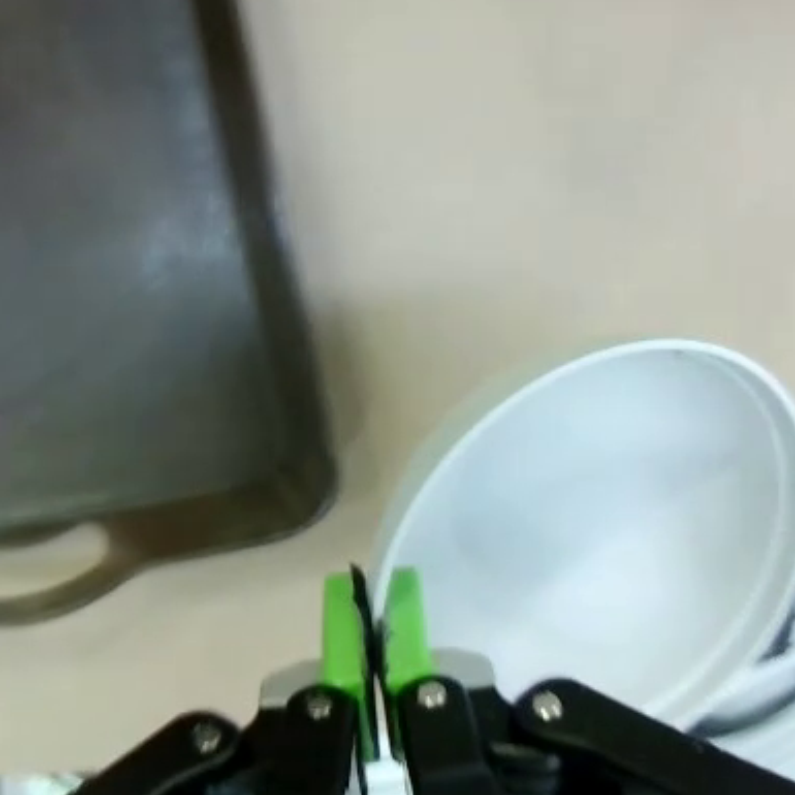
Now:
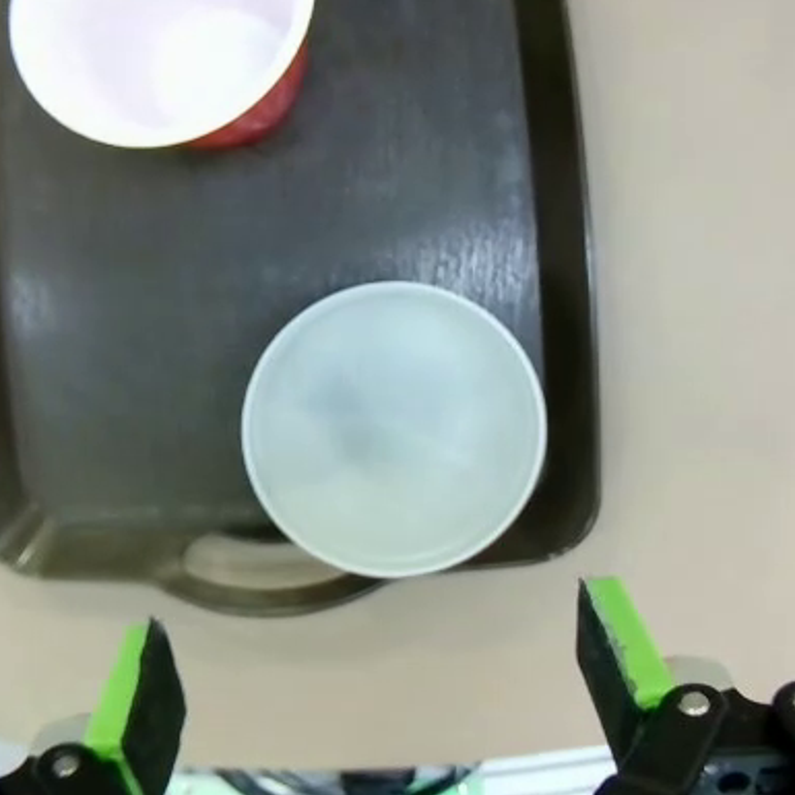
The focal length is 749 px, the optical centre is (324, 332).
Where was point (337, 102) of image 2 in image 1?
[2, 77]
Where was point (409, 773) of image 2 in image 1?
hidden
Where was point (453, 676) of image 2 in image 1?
[241, 657]
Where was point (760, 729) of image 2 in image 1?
on the gripper
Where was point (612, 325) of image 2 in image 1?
[338, 268]
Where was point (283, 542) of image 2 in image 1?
[27, 545]
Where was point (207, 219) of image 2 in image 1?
out of view
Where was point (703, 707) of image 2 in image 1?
on the gripper
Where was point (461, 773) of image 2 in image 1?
hidden
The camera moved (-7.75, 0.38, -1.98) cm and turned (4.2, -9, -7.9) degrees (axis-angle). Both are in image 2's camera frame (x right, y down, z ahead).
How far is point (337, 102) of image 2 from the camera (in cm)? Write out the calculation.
Match in image 1: (2, 77)
Lens distortion: too large to triangulate
Depth by eye ≈ 31.5 cm
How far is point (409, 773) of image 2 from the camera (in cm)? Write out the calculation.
Match in image 1: hidden, so can't triangulate
Depth by eye ≈ 35.9 cm
